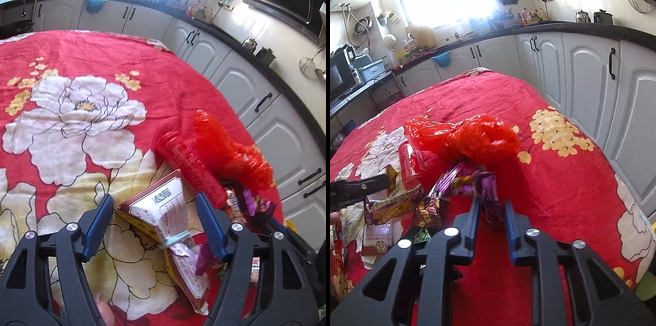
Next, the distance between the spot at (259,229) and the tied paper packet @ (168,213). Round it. 15 cm.
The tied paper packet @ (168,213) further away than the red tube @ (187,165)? No.
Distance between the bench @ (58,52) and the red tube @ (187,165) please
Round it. 31 cm.
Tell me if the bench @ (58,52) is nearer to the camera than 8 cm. No.
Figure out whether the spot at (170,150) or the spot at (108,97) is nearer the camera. The spot at (170,150).
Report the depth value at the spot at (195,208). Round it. 15 cm.
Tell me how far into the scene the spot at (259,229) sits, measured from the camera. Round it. 16 cm.
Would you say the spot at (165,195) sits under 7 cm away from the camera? No.
